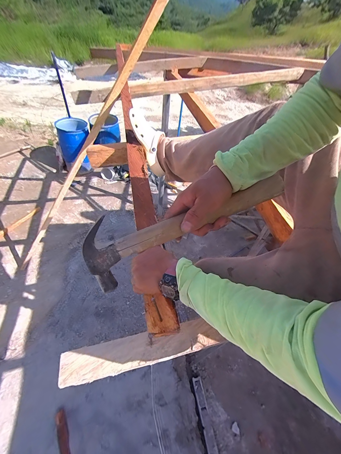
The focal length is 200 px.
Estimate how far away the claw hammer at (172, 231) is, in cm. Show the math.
Edges: (97, 280), (280, 175)
Actual size parallel to the image plane ≈ 34.6 cm
Size in the image = √((280 − 97)² + (280 − 175)²) = 211 px
Distance = focal length × actual size ÷ size in the image = 200 × 34.6 ÷ 211 = 32.8 cm
